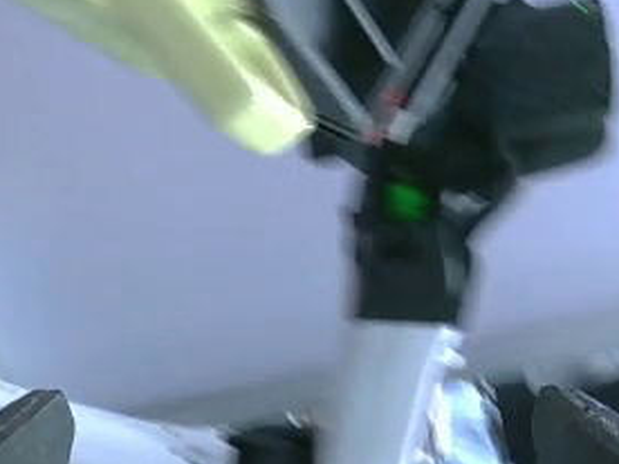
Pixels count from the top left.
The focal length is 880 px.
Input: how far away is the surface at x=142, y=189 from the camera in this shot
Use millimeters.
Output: Its depth is about 807 mm.
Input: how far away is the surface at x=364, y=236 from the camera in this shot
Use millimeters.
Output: Its depth is about 422 mm.
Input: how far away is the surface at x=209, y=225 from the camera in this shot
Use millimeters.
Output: Its depth is about 822 mm.
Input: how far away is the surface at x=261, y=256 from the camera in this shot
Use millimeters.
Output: Its depth is about 835 mm.
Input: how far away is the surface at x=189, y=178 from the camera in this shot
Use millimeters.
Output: Its depth is about 801 mm.
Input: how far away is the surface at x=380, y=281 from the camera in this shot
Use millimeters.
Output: Its depth is about 427 mm.
